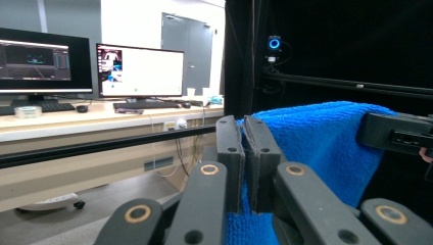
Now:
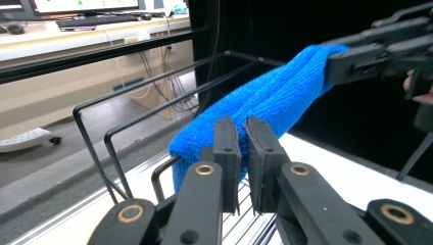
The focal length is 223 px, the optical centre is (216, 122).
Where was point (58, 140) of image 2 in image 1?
[81, 205]
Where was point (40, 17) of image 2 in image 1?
[102, 98]
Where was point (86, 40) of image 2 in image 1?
[132, 122]
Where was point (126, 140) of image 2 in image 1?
hidden
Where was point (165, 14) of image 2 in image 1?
[203, 104]
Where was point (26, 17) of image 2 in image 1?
[92, 98]
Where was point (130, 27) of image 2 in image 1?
[171, 113]
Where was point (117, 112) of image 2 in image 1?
[142, 184]
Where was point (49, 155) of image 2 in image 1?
[69, 220]
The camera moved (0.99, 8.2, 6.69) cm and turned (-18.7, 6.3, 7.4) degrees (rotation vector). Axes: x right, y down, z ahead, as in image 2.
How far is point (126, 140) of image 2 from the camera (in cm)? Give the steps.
In image 1: hidden, so can't triangulate
Depth ≈ 156.9 cm
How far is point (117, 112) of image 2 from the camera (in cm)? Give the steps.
In image 1: (142, 184)
Lens distortion: small
Corrected for the turn = (142, 184) rotated by (18.7, -6.3, -7.4) degrees = (121, 121)
Parallax in y = 121 − 112 = 9 px, too small to triangulate
Depth ≈ 187.9 cm
